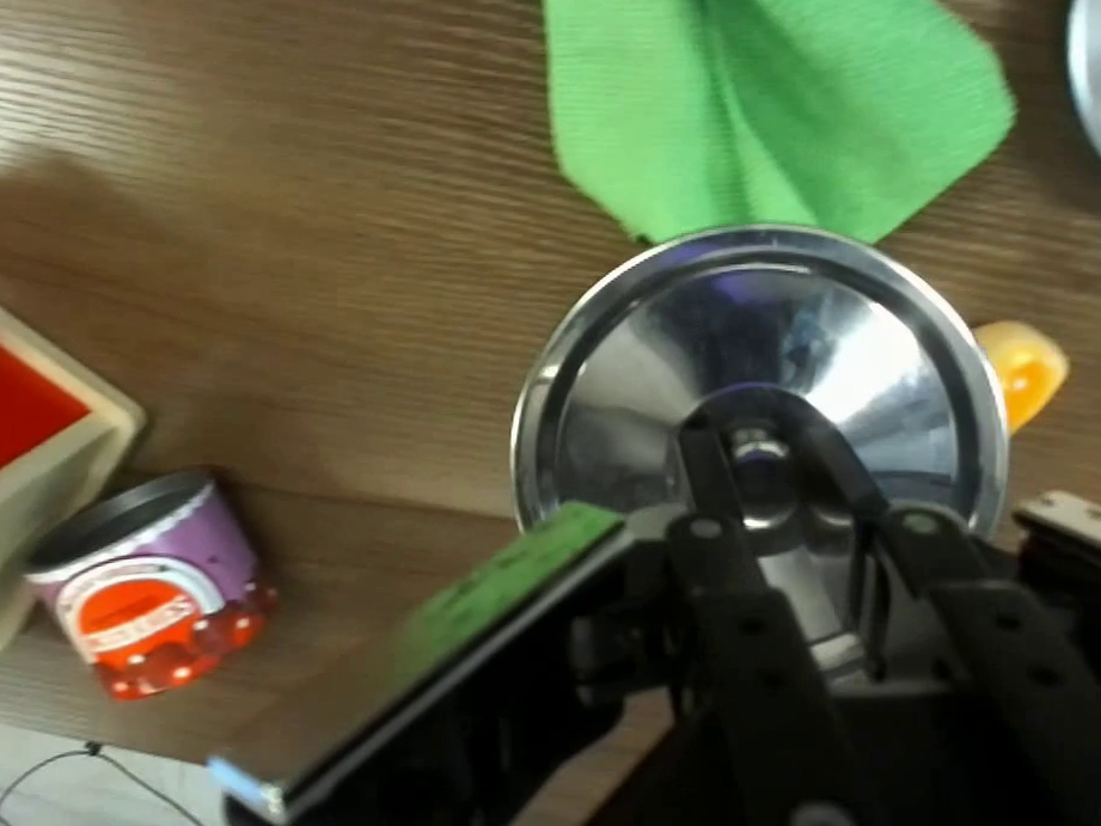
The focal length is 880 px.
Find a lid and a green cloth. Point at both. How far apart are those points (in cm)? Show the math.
Lid: at (775, 307), depth ~ 17.7 cm
Green cloth: at (781, 95), depth ~ 23.6 cm
Gap across the image ~ 6.5 cm
Depth gap = 23.6 - 17.7 = 5.9 cm
Total distance = sqrt(gap across the image**2 + depth gap**2) = sqrt(6.5**2 + 5.9**2) = 8.8 cm
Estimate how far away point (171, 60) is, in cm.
27.5
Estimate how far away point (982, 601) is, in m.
0.10
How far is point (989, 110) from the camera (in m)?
0.22
